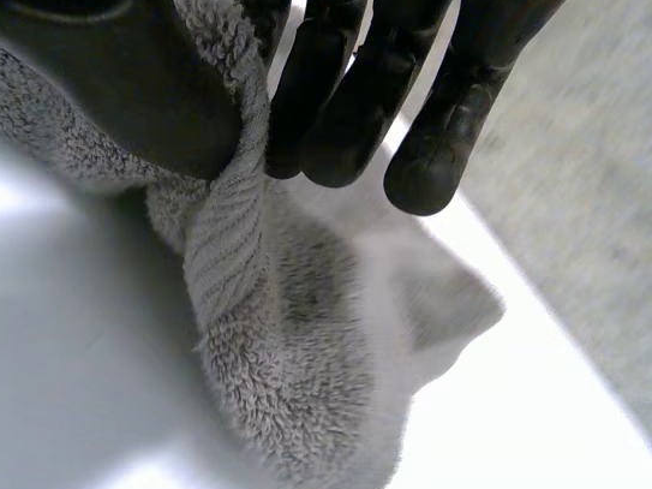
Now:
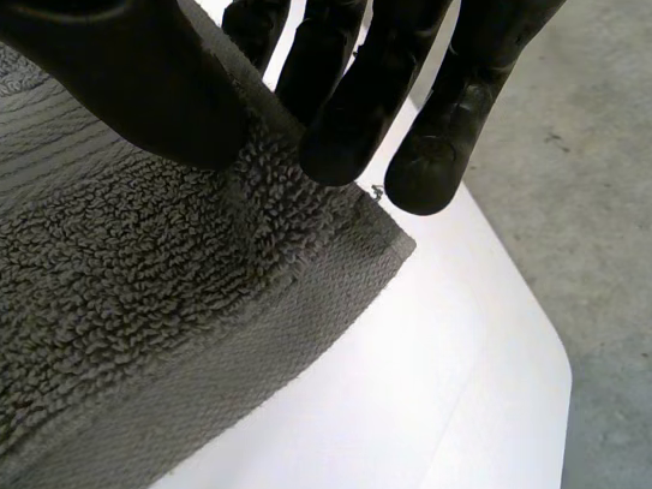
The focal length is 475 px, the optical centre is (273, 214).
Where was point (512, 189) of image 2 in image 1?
[650, 306]
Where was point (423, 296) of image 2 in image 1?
[622, 433]
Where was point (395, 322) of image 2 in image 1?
[617, 467]
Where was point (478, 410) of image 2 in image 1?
out of view
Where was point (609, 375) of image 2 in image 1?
out of view
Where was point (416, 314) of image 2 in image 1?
[627, 454]
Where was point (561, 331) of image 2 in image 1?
out of view
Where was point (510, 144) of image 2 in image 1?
[640, 264]
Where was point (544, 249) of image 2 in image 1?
out of view
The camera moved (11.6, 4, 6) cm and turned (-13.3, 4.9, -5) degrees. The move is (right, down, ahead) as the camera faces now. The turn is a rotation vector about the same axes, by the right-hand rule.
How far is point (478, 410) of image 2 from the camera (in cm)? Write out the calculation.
Same point in image 1: out of view, so can't triangulate
Estimated depth ≈ 34.9 cm
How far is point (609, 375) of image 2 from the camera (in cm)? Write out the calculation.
Same point in image 1: out of view, so can't triangulate
Estimated depth ≈ 53.4 cm
